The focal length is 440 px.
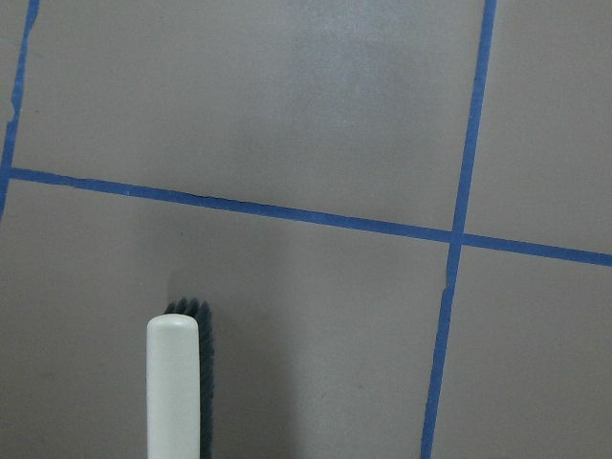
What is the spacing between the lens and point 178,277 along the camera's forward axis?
0.387 meters

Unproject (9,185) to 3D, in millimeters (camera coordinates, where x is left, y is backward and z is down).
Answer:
(264, -391, -38)

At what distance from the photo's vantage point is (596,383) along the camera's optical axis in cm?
37.9

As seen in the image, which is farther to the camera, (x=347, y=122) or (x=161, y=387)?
(x=347, y=122)

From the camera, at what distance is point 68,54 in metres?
0.392

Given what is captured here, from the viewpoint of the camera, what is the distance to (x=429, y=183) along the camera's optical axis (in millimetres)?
384

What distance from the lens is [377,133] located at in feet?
1.266

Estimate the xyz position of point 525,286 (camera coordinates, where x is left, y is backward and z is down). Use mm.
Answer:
(-188, -381, 50)

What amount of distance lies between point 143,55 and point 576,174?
392 mm

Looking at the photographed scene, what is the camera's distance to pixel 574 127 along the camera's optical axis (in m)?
0.383

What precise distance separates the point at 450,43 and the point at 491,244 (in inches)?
7.03

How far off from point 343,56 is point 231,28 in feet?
0.334

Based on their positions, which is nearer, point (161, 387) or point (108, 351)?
point (161, 387)

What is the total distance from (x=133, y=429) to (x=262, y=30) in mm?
368

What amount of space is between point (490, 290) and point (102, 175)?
352 mm

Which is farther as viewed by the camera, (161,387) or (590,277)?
(590,277)

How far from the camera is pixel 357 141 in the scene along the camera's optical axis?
1.266 ft

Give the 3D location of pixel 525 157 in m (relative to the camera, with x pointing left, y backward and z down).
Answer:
(-0.189, -0.383, -0.061)

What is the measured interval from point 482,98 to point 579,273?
17.3cm

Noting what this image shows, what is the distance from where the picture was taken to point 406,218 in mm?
384

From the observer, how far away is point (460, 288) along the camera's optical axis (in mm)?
382
